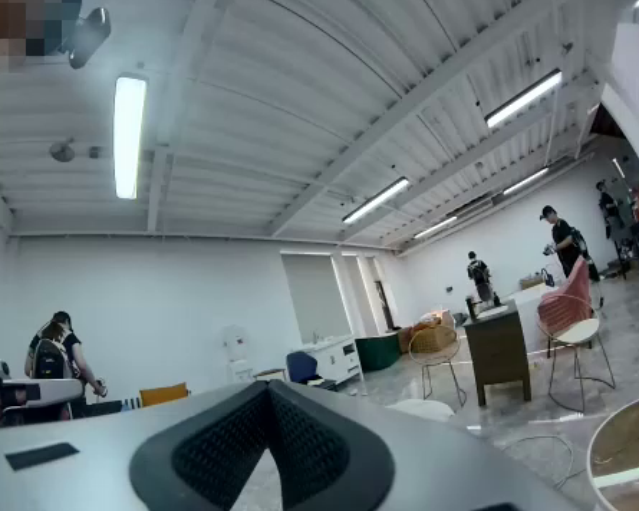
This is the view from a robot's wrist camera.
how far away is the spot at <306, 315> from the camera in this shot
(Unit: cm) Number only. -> 380.6
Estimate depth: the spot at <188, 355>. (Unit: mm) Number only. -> 2173
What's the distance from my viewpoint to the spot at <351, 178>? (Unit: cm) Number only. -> 309.6
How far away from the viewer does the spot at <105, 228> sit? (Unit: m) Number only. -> 1.867
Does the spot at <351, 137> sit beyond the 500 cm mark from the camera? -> no
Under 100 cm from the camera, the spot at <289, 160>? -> no
